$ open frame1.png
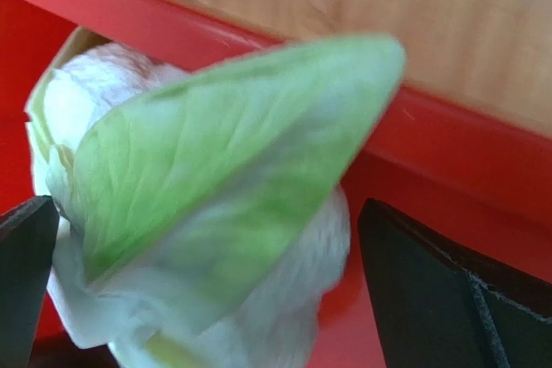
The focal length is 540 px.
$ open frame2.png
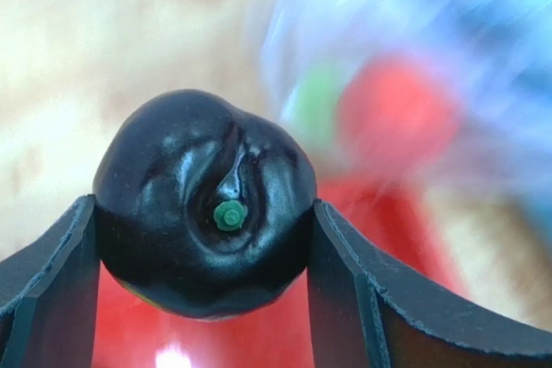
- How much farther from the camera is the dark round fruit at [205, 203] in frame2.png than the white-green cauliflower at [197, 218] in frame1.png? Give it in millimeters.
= 41
